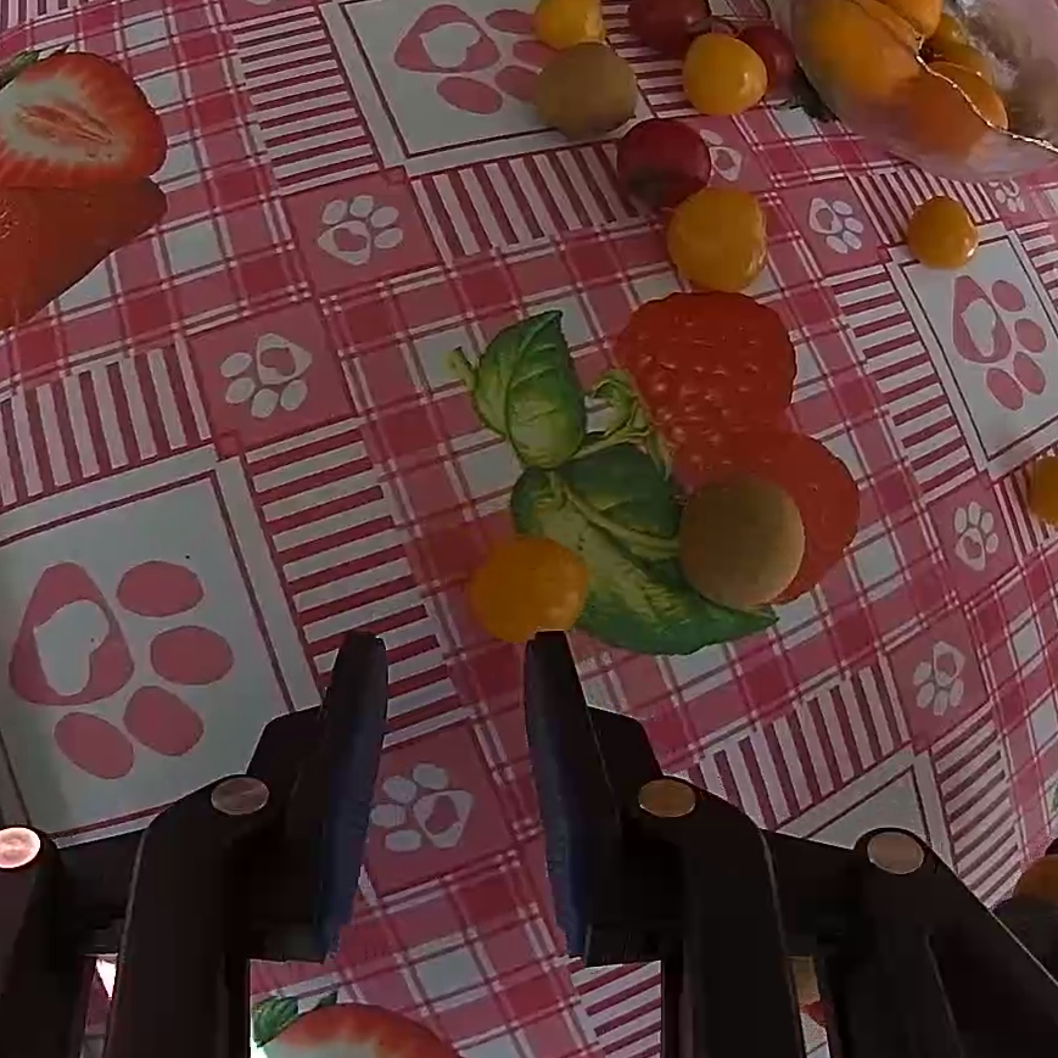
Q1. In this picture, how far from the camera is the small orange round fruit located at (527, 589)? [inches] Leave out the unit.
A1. 5.3

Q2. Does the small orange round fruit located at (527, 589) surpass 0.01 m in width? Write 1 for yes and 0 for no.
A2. 1

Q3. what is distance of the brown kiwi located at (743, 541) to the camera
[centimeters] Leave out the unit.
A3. 13.6

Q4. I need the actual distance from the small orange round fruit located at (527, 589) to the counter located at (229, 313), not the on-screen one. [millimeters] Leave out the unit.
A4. 85

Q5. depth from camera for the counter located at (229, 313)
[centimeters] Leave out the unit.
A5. 15.5

